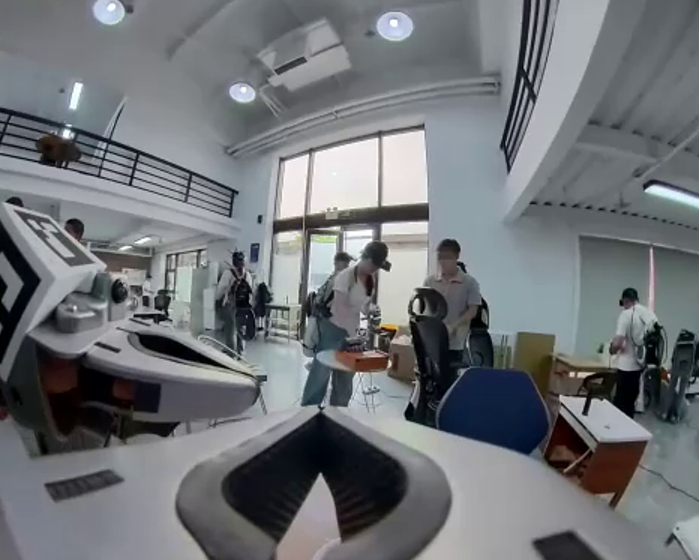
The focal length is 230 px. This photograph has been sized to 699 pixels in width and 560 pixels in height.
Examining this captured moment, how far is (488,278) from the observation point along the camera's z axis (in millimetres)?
3127

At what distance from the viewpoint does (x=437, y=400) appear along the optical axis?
1061 mm

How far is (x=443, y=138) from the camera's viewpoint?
3511mm

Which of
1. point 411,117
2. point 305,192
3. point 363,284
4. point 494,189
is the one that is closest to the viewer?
point 363,284

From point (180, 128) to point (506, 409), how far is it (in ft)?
21.23

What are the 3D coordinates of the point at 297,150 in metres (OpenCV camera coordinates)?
(-1.139, -3.002, 4.795)

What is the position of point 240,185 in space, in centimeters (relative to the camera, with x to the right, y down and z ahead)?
(-271.8, -245.5, 518.1)

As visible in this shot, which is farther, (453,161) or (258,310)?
(258,310)

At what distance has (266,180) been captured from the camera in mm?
4850

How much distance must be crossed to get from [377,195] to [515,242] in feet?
8.04

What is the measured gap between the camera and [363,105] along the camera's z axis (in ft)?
12.21

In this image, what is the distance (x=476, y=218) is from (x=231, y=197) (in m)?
5.36

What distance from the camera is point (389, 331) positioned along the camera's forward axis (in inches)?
137.94

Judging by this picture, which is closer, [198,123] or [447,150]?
[447,150]

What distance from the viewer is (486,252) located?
3160mm

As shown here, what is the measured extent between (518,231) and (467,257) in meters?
0.86

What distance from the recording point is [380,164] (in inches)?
163.97

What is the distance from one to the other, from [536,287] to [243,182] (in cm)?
635.2

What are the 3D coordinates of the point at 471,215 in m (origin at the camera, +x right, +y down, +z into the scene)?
(1.885, -0.998, 3.278)

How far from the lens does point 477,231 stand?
323.1cm

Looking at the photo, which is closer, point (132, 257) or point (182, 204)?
point (182, 204)

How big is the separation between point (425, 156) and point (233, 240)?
4617 mm

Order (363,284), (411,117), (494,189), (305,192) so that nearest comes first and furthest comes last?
(363,284) < (494,189) < (411,117) < (305,192)
